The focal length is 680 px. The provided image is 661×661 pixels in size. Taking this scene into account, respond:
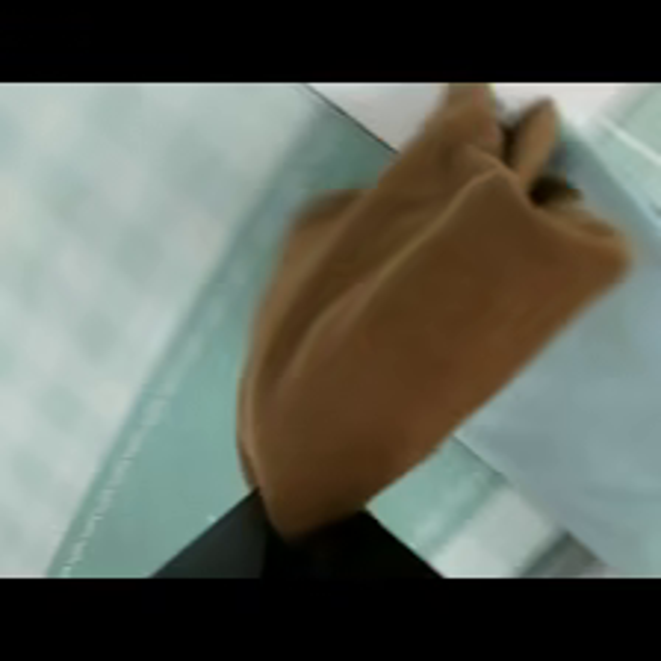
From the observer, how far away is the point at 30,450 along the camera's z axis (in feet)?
2.097

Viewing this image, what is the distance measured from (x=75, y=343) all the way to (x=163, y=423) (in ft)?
0.346

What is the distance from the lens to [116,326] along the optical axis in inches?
22.49

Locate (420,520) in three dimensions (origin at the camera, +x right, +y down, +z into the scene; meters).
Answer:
(0.099, 0.114, 0.501)

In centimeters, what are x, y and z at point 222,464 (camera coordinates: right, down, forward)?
(-5.4, 8.2, 57.0)

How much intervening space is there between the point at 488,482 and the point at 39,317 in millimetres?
401

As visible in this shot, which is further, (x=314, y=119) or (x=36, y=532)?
(x=36, y=532)

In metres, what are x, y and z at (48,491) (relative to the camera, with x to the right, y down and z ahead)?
(-0.226, 0.118, 0.643)

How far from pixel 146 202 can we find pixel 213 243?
2.60 inches

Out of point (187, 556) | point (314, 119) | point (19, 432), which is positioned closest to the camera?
point (187, 556)

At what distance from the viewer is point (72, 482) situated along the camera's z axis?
0.630m

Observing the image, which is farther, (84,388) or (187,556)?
(84,388)

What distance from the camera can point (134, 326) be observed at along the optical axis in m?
0.565

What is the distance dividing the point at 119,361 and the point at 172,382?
52 millimetres

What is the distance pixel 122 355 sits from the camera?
0.577 meters

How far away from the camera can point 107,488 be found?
0.623m

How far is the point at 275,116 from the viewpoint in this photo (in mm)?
478

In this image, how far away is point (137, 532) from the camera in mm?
623

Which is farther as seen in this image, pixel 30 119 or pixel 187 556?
pixel 30 119

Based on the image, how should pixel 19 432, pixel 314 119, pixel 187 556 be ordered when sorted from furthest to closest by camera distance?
pixel 19 432
pixel 314 119
pixel 187 556

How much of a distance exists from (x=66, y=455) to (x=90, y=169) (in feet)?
0.846

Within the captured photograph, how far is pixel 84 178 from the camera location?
1.807 feet

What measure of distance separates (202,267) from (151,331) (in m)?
0.073
